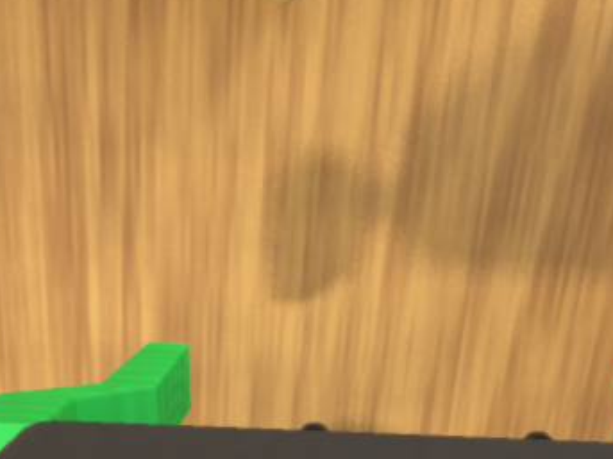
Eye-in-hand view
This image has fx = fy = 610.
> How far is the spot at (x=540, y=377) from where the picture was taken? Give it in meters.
0.173 metres
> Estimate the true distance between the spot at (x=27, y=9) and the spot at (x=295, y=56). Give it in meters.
0.071 metres
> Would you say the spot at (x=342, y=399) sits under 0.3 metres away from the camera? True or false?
true
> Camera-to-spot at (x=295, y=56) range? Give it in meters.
0.160 metres
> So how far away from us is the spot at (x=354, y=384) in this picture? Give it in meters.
0.181 metres
